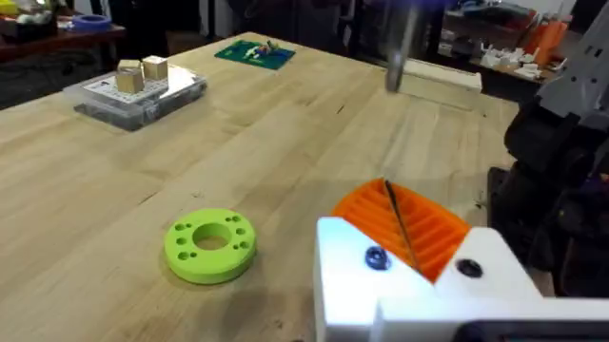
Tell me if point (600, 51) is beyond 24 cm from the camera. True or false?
true
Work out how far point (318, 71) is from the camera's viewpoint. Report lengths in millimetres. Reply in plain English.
The estimated depth of point (318, 71) from the camera is 852 mm.
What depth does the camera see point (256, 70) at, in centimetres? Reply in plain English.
The distance from the camera to point (256, 70) is 80.1 cm.
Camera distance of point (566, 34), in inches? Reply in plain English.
The camera sees point (566, 34) at a depth of 68.5 in.
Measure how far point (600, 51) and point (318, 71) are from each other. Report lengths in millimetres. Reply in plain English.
Measured in 3D, the distance from point (600, 51) to point (318, 71) is 599 mm.
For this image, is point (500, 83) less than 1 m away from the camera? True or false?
false
